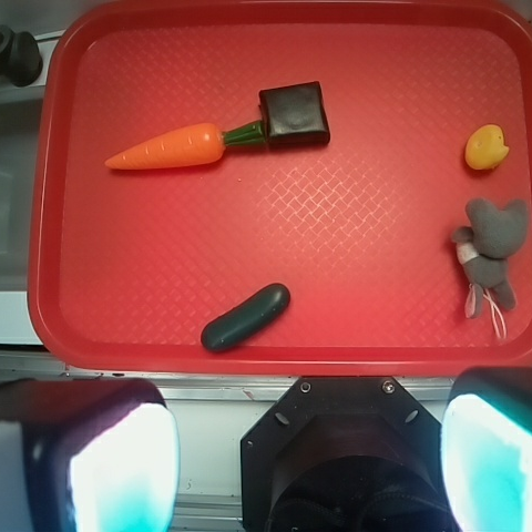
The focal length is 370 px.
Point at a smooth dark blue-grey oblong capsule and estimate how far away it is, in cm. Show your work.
Location: (245, 317)
Edge pixels: (204, 346), (289, 291)
Size in the image = √((289 - 204)² + (346 - 291)²) = 101 px
Actual size ≈ 7.7 cm
Depth = focal length · actual size / size in the image = 370 · 7.7 / 101 = 28.2 cm
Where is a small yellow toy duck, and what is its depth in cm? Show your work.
Location: (486, 147)
Edge pixels: (464, 155), (504, 141)
Size in the image = √((504 - 464)² + (155 - 141)²) = 42 px
Actual size ≈ 3.0 cm
Depth = focal length · actual size / size in the image = 370 · 3.0 / 42 = 26.4 cm
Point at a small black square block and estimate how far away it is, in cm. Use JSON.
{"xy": [294, 114], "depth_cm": 28.8}
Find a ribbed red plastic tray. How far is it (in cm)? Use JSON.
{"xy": [293, 355], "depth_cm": 28.3}
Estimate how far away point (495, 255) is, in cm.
25.2
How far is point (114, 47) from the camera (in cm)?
31.7
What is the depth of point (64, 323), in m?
0.301
